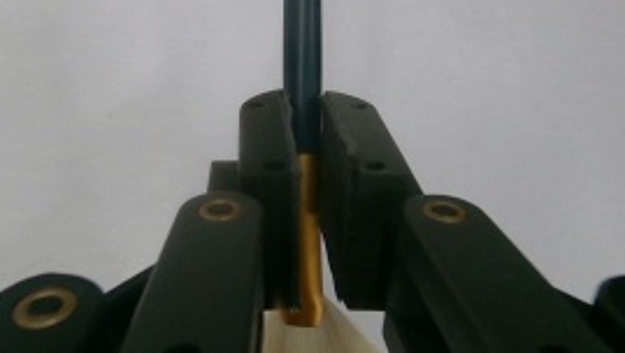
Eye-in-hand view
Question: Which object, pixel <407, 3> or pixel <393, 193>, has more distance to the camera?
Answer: pixel <407, 3>

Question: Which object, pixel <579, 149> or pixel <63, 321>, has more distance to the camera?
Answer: pixel <579, 149>

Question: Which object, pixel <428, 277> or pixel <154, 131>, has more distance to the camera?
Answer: pixel <154, 131>

